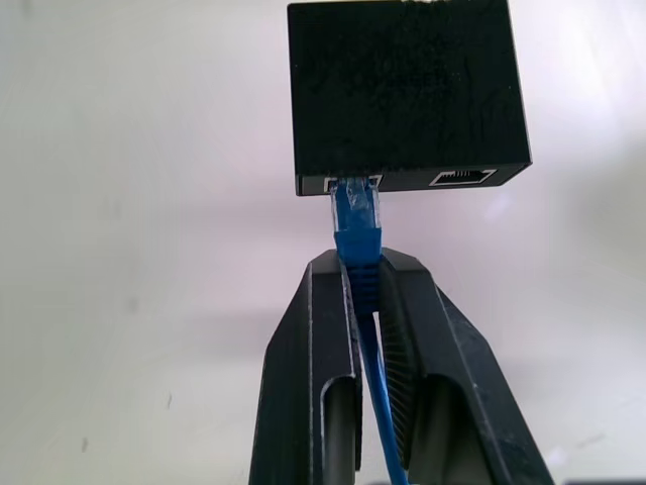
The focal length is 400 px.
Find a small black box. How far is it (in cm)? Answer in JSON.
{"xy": [407, 100], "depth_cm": 8.7}
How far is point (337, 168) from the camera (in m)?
0.085
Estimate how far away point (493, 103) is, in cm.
8.7
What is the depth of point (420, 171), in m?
0.086
